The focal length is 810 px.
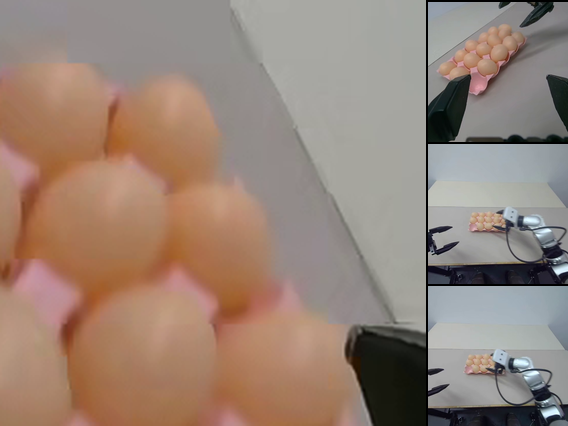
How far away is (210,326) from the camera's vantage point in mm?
236

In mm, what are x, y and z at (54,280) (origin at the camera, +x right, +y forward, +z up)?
(-44, 222, -19)

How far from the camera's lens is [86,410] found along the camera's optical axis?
0.199 m

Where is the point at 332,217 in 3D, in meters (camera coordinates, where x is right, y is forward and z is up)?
(0.051, 0.372, -0.003)

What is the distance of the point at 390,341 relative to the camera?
98 millimetres

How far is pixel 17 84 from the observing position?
26.0 centimetres

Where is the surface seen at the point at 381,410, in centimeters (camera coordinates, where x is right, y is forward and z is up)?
(2.0, 9.9, -2.4)

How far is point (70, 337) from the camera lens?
213 millimetres

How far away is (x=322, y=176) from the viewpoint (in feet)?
1.281

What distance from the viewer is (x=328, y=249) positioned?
35.5cm

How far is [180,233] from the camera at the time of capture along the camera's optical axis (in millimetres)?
252

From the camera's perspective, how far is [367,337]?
103 millimetres
